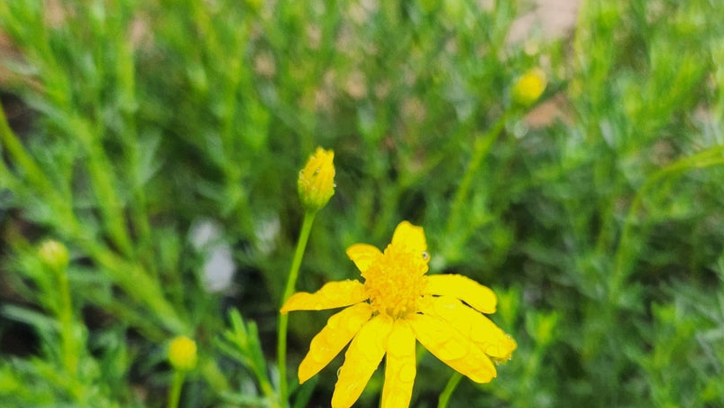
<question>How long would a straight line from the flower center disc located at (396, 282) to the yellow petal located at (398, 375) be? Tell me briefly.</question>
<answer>1.7 cm</answer>
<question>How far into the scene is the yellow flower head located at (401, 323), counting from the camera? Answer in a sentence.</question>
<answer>The camera is 14.6 cm from the yellow flower head located at (401, 323).</answer>
